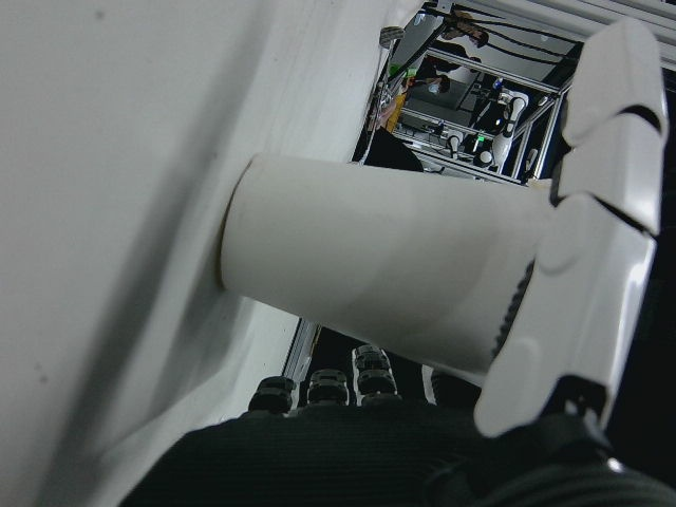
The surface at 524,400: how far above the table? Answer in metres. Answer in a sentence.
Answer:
Measured up from the table, the surface at 524,400 is at 0.079 m.
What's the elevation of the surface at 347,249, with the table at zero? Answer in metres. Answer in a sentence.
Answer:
The surface at 347,249 is 0.042 m above the table.
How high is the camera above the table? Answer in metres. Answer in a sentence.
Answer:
The lens's height over the table is 0.048 m.
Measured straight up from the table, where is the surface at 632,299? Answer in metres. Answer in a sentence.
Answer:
Relative to the table, the height of the surface at 632,299 is 0.091 m.
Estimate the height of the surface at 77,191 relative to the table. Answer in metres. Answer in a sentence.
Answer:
Measured up from the table, the surface at 77,191 is at 0.000 m.
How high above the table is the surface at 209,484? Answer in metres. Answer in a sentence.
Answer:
Measured up from the table, the surface at 209,484 is at 0.035 m.
